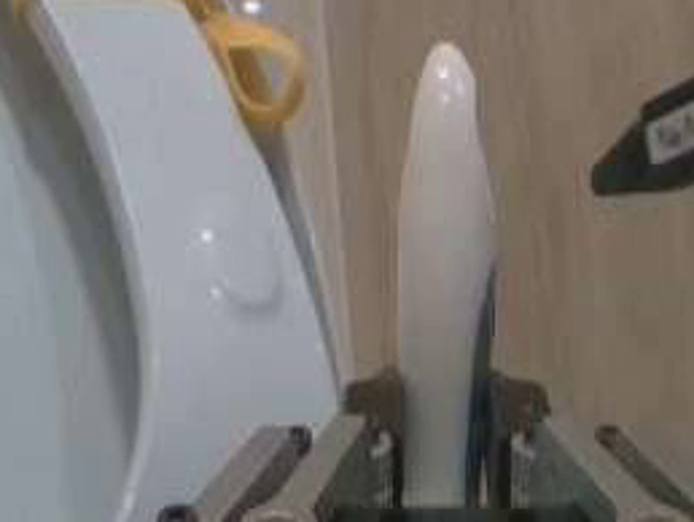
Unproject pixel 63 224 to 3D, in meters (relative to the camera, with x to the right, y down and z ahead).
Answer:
(-0.131, -0.013, 0.418)

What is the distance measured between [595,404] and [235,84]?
33.4 cm

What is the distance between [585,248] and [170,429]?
1.254 feet

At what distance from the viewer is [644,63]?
0.591 meters

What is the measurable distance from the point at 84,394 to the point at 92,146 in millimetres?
82

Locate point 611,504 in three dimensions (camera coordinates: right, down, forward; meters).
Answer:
(0.039, 0.027, 0.132)

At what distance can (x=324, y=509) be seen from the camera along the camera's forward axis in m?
0.140

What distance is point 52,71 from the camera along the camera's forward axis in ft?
1.366

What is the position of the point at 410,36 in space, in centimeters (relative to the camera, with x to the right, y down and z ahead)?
(5.6, -15.1, 77.2)

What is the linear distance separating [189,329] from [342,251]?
45.8cm

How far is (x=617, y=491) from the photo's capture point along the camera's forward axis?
0.136 metres

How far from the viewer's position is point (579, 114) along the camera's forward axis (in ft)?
2.106

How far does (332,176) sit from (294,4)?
0.427 ft

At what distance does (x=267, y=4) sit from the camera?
2.681 ft

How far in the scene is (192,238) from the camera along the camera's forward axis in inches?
15.11

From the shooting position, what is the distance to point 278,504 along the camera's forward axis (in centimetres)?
14.0

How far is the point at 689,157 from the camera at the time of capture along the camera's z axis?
0.247 m
